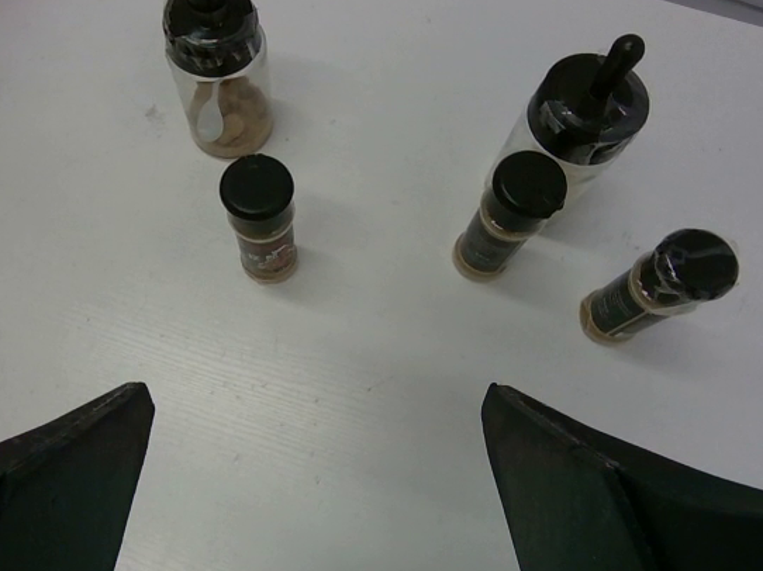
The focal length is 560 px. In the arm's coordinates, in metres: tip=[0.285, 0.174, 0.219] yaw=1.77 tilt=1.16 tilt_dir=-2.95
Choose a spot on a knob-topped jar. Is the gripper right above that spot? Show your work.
Knob-topped jar: at (217, 66)
Spot straight below the gripper: (315, 451)
Offset right in the picture ≈ -0.060 m
Offset up in the picture ≈ 0.220 m
Picture right, in the arm's axes = (cos(yaw), sin(yaw)) = (cos(1.77), sin(1.77)) = (-0.198, 0.980)
Picture up, in the arm's axes = (-sin(yaw), cos(yaw)) = (-0.980, -0.198)
Move = offset right × picture right + offset up × picture up = -0.060 × (-0.198, 0.980) + 0.220 × (-0.980, -0.198) = (-0.204, -0.102) m
New position = tip + move = (0.285, 0.174) + (-0.204, -0.102) = (0.081, 0.072) m
Distance to move = √((-0.204)² + (-0.102)²) = 0.228 m
Lined up (within 0.02 m)? 0.228 ≥ 0.02, so no
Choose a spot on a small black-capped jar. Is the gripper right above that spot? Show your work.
Small black-capped jar: at (258, 221)
Spot straight below the gripper: (315, 451)
Offset right in the picture ≈ -0.031 m
Offset up in the picture ≈ 0.114 m
Picture right, in the arm's axes = (cos(yaw), sin(yaw)) = (cos(1.77), sin(1.77)) = (-0.198, 0.980)
Picture up, in the arm's axes = (-sin(yaw), cos(yaw)) = (-0.980, -0.198)
Move = offset right × picture right + offset up × picture up = -0.031 × (-0.198, 0.980) + 0.114 × (-0.980, -0.198) = (-0.106, -0.053) m
New position = tip + move = (0.285, 0.174) + (-0.106, -0.053) = (0.179, 0.121) m
Distance to move = √((-0.106)² + (-0.053)²) = 0.119 m
Lined up (within 0.02 m)? 0.119 ≥ 0.02, so no
